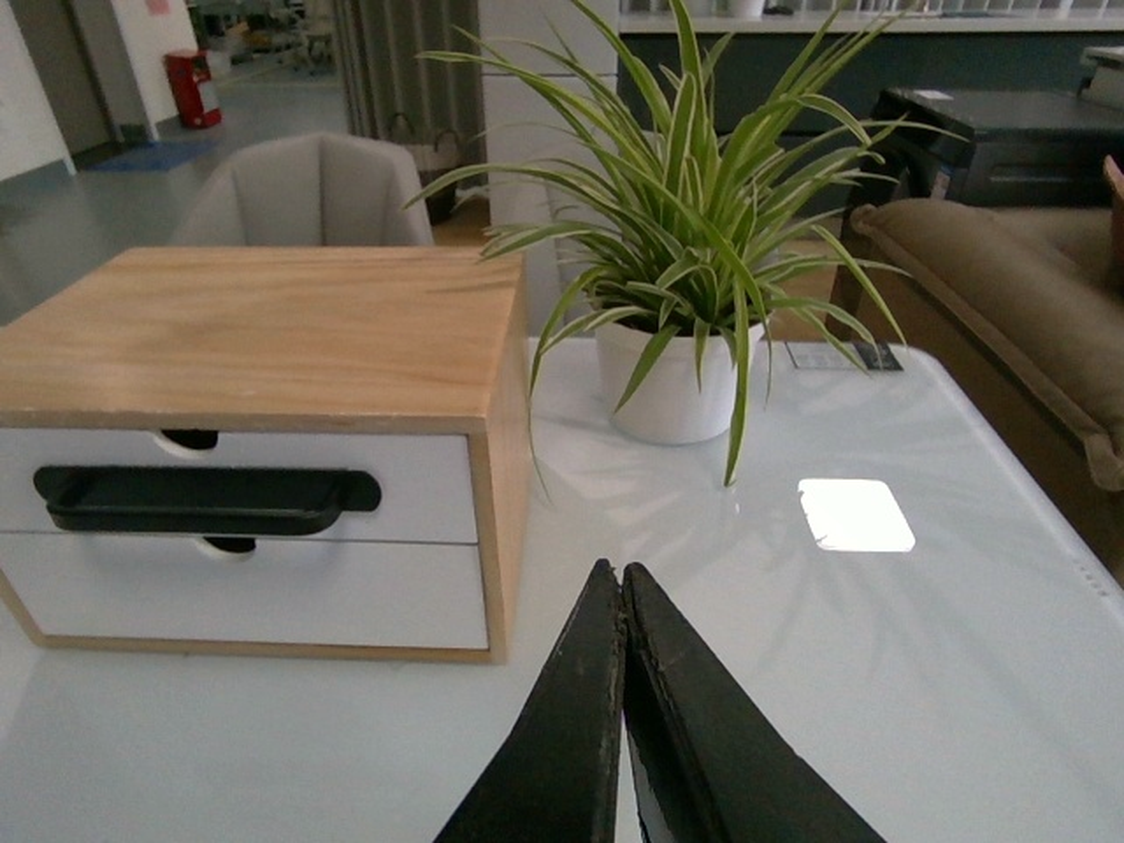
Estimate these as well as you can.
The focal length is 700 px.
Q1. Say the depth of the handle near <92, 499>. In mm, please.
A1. 394mm.

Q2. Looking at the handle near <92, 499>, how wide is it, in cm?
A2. 3.8cm.

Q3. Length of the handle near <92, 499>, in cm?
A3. 18.8cm.

